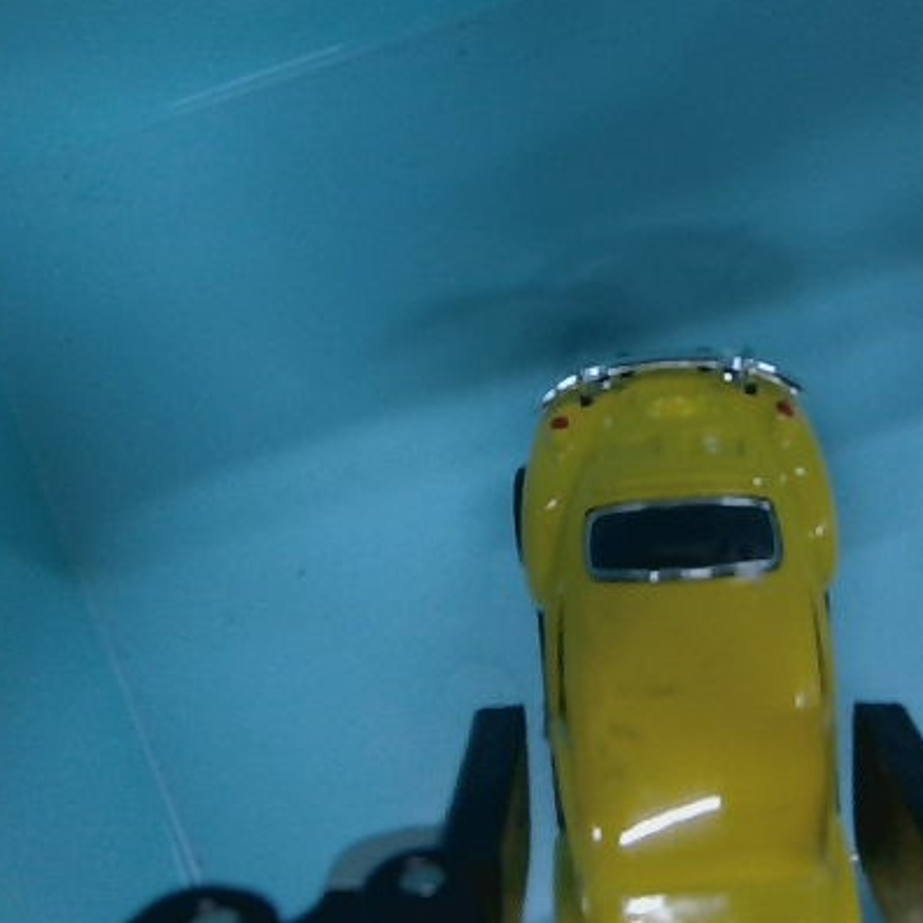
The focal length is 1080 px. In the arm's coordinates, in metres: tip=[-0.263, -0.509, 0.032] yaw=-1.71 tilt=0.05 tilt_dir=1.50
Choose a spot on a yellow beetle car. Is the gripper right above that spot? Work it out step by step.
Yellow beetle car: pixel (686, 632)
Where the gripper would land: (690, 773)
Error right in the picture ≈ -0.001 m
Error up in the picture ≈ 0.028 m
Picture right, in the arm's axes = (cos(yaw), sin(yaw)) = (cos(-1.71), sin(-1.71)) = (-0.139, -0.990)
Picture up, in the arm's axes = (-sin(yaw), cos(yaw)) = (0.990, -0.139)
Move = error right × picture right + error up × picture up = -0.001 × (-0.139, -0.990) + 0.028 × (0.990, -0.139) = (0.028, -0.003) m
Target = tip + move = (-0.263, -0.509) + (0.028, -0.003) = (-0.235, -0.512) m
Length of the move = √(0.028² + (-0.003)²) = 0.028 m
Lined up (within 0.02 m)? 0.028 ≥ 0.02, so no
